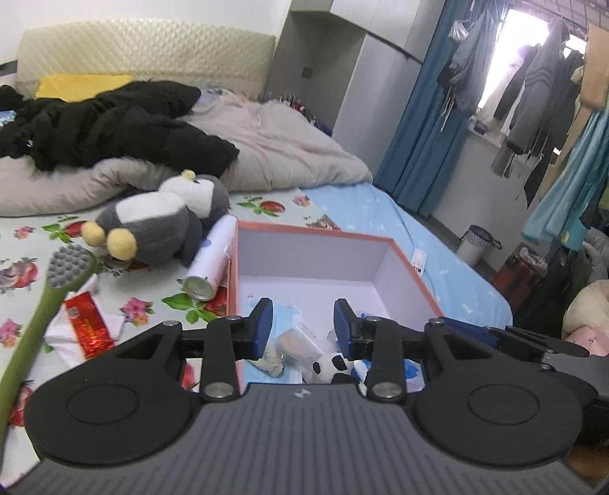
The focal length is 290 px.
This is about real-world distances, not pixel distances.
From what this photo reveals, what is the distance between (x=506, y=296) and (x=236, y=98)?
1861 mm

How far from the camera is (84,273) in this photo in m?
0.363

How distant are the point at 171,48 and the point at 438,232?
96.31 inches

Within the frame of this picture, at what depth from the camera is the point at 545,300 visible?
115.8cm

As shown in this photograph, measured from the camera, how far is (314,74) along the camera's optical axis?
6.645 ft

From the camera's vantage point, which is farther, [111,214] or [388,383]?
[111,214]

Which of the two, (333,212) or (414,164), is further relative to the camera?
(414,164)

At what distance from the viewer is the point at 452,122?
74.41 inches

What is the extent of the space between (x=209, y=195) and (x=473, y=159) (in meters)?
2.214

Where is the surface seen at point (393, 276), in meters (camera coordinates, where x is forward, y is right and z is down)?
(0.531, 0.174, 0.071)

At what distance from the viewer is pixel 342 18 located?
1372mm

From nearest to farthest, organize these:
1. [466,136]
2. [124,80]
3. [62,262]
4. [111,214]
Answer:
1. [62,262]
2. [111,214]
3. [124,80]
4. [466,136]

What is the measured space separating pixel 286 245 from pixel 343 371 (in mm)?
241

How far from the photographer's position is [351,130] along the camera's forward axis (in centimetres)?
207.7

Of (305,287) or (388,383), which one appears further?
(305,287)

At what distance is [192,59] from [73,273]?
1.700 meters

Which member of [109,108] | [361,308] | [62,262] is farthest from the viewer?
[109,108]

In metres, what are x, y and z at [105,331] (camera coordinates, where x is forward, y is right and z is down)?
(0.318, -0.283, 0.130)

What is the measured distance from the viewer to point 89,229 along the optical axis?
0.392 metres

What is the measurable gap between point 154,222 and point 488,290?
0.876 m

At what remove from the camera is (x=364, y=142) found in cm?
222.8

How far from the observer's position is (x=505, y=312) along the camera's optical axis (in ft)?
2.242

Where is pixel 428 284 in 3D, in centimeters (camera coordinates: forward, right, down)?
(65.3, 30.7, 11.1)
